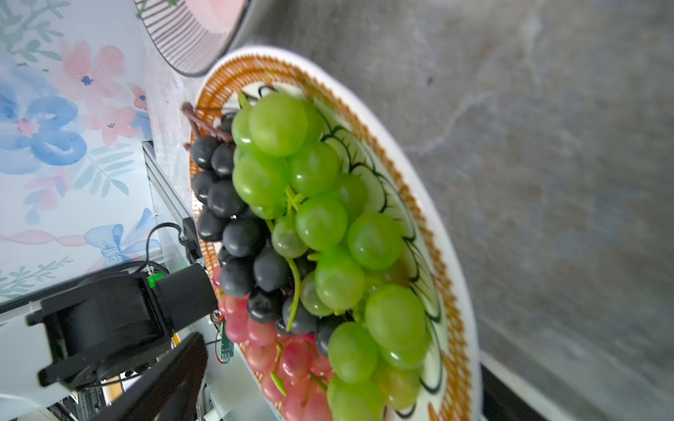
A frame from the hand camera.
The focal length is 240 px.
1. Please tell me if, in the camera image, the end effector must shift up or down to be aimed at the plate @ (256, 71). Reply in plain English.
In this camera frame, the fingers aim at the plate @ (256, 71) once they move up.
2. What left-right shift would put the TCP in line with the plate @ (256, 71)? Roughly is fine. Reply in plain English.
The side offset from the fingertips to the plate @ (256, 71) works out to 28mm left.
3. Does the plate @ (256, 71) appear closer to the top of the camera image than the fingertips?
Yes.
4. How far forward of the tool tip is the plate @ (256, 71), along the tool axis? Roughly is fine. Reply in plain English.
Only counting the approach direction, the plate @ (256, 71) is forward of the fingertip plane by 48mm.
